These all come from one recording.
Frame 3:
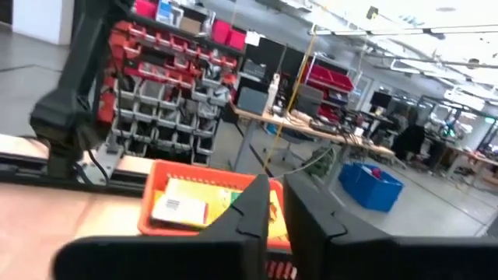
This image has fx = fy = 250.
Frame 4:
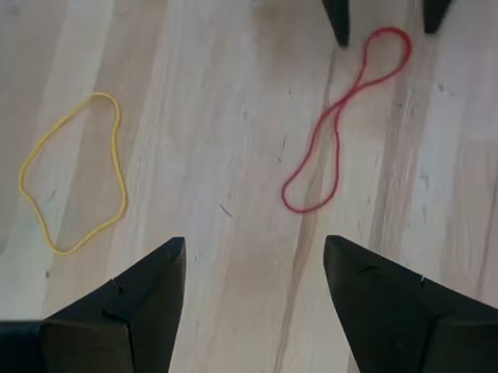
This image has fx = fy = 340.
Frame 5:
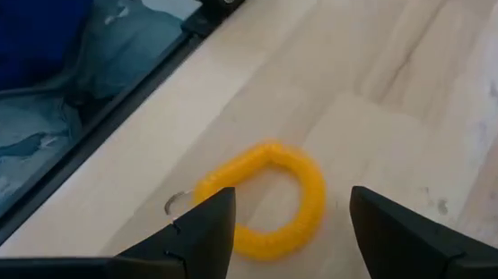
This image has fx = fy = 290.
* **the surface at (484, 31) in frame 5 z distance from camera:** 0.15 metres
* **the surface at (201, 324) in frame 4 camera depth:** 0.25 metres
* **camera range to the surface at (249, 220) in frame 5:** 0.13 metres
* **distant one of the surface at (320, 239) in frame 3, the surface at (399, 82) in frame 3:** the surface at (399, 82) in frame 3
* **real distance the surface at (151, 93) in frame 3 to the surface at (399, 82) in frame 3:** 4.45 metres
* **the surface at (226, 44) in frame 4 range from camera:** 0.27 metres
